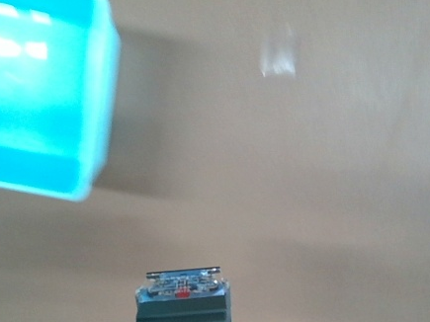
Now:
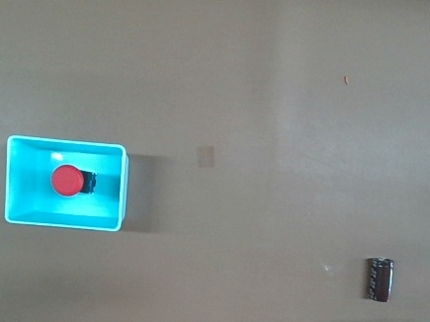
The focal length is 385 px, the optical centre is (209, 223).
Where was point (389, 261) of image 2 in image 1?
out of view
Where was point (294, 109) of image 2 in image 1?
out of view
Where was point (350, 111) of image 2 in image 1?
out of view
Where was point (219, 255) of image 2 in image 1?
[279, 250]
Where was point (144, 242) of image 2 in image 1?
[140, 213]
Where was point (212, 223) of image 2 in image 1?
[273, 190]
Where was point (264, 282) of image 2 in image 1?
[350, 305]
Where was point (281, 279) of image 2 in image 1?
[380, 301]
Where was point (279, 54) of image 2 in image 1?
out of view
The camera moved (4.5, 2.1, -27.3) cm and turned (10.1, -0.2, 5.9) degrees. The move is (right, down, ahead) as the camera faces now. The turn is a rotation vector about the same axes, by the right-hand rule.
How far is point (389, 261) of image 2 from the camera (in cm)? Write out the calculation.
Match in image 1: out of view, so can't triangulate
Depth by eye ≈ 56.0 cm
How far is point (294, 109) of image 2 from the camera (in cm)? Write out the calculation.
Match in image 1: out of view, so can't triangulate
Depth by eye ≈ 55.2 cm
